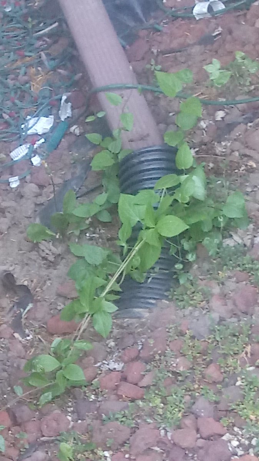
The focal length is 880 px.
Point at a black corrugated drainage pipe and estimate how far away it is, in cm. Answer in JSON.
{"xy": [162, 270], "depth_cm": 166.5}
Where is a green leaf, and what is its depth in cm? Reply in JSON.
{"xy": [89, 252], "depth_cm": 162.9}
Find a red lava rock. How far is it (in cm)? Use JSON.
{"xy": [110, 435], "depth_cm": 145.7}
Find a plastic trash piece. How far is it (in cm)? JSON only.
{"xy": [38, 125], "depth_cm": 208.6}
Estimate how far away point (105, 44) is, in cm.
189.5
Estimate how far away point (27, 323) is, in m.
1.702
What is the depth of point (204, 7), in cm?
207.6
